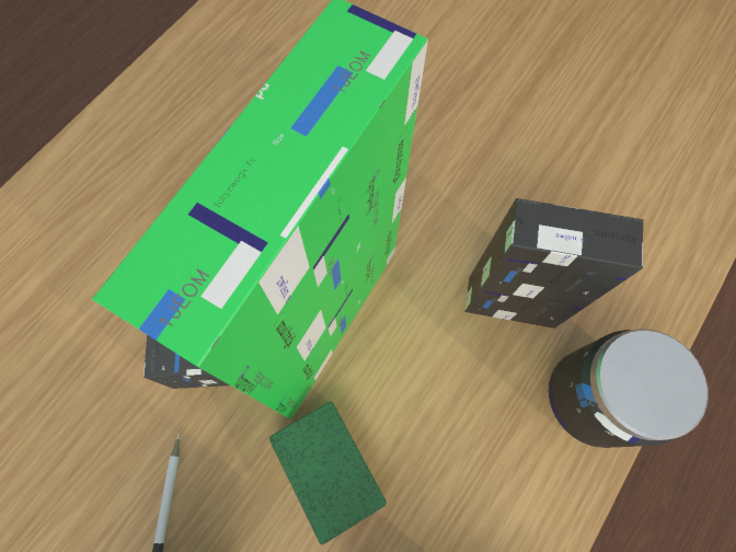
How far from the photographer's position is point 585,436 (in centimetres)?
43.7

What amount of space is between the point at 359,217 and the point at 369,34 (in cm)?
10.3

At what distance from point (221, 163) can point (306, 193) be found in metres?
0.041

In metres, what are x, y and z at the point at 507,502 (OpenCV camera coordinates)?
(0.120, 0.195, 0.448)

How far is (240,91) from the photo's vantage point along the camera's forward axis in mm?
589

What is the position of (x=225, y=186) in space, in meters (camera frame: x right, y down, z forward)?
(-0.063, -0.039, 0.226)

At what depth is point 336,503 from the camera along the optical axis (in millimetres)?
412

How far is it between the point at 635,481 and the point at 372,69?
130.2 centimetres

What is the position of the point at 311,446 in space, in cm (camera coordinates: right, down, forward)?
(-4.7, 14.0, 42.6)

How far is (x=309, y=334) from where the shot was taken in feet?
1.160

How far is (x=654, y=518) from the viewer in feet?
3.946

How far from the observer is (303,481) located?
1.367 feet

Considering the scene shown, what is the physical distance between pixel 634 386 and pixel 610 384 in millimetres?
18

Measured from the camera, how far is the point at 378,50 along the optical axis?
0.252 metres

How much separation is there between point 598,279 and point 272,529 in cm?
33.2

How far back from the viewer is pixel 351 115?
0.240m

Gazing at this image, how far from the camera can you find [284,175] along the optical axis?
229mm
